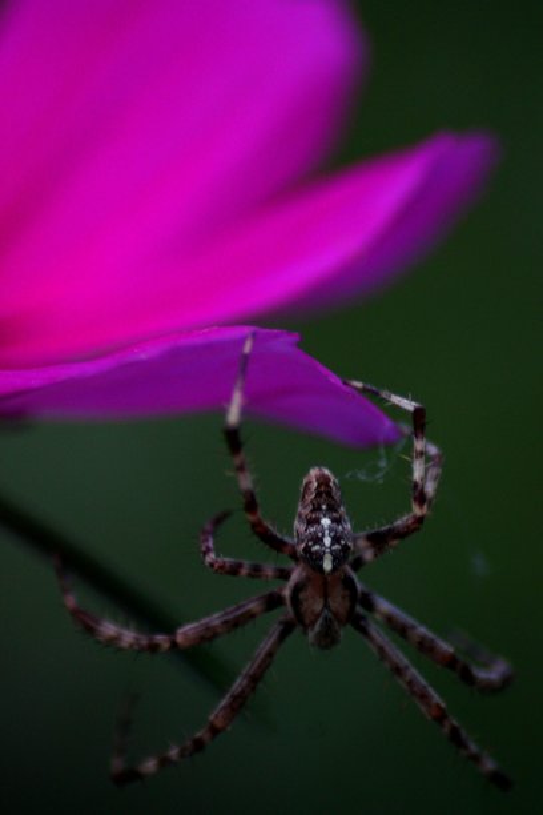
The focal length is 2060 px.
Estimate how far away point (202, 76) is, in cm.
9.6
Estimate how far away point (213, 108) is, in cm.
9.5
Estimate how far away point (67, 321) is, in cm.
9.3
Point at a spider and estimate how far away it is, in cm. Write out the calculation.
Pixel: (312, 595)
Edge pixels: (92, 635), (419, 528)
Apparent size = sqrt((419 - 92)^2 + (635 - 528)^2) = 344 px
Real size: about 1.8 cm
Distance = focal length * real size / apparent size = 2060 * 1.8 / 344 = 10.8 cm
